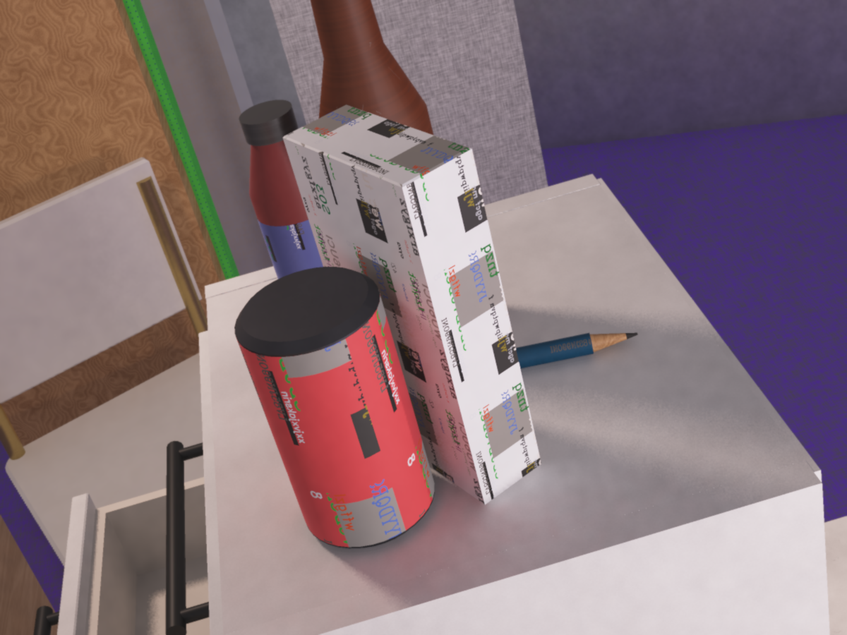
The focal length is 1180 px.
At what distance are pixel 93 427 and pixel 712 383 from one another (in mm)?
1625

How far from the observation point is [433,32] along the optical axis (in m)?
2.08

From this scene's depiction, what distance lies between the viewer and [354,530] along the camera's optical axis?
0.55 meters

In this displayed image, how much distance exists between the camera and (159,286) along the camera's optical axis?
207.1 centimetres

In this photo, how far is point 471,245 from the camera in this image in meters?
0.51

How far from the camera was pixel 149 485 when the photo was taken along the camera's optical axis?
1.88 meters

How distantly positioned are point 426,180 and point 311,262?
0.682 ft

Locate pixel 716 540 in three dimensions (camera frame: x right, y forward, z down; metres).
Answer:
(0.132, 0.536, 0.101)

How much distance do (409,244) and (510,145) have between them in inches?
69.34

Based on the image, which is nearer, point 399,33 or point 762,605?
point 762,605

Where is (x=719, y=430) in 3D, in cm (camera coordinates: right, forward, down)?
(14.4, 57.4, 5.5)

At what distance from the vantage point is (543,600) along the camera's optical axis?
0.54 meters

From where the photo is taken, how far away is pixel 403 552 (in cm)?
55.3

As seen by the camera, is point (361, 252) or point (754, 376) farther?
point (754, 376)

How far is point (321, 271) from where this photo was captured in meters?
0.54

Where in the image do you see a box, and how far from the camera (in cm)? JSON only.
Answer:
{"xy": [425, 283], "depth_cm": 49.9}

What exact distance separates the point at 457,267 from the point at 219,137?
2482 mm

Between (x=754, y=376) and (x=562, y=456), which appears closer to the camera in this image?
(x=562, y=456)
